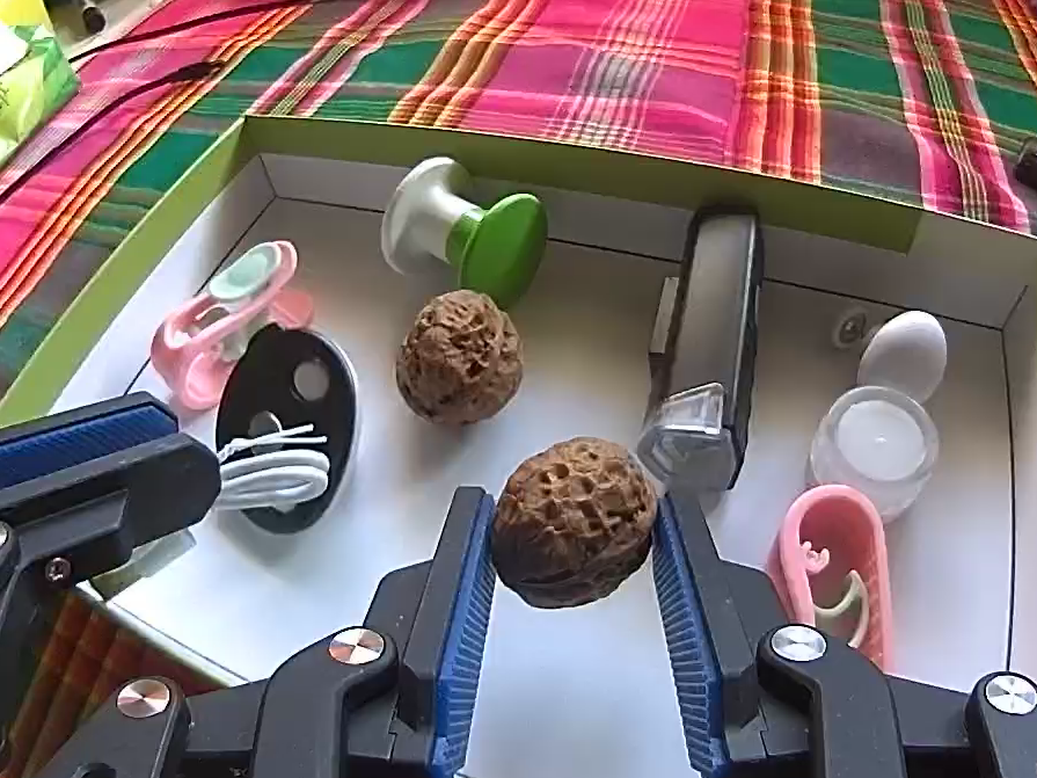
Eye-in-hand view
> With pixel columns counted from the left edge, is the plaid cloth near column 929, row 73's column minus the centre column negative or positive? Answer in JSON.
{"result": "positive"}
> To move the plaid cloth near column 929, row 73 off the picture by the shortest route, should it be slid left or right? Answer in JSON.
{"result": "right"}
